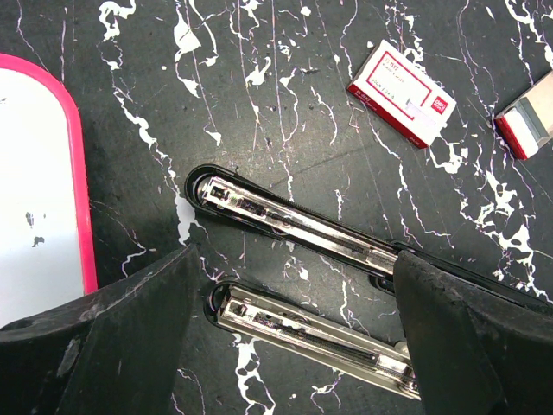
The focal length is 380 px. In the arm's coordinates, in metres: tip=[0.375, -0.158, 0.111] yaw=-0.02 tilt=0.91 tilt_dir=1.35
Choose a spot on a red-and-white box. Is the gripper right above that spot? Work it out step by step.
Red-and-white box: at (390, 86)
Spot straight below the gripper: (259, 239)
Error right in the image ≈ 0.085 m
Error up in the image ≈ 0.101 m
Image right, in the arm's axes = (cos(yaw), sin(yaw)) = (cos(-0.02), sin(-0.02)) = (1.000, -0.020)
Image up, in the arm's axes = (-sin(yaw), cos(yaw)) = (0.020, 1.000)
Move = error right · image right + error up · image up = 0.085 · (1.000, -0.020) + 0.101 · (0.020, 1.000) = (0.087, 0.099) m
New position = tip + move = (0.375, -0.158) + (0.087, 0.099) = (0.462, -0.059) m
Length of the move = √(0.087² + 0.099²) = 0.132 m
Lined up (within 0.02 m)? 0.132 ≥ 0.02, so no
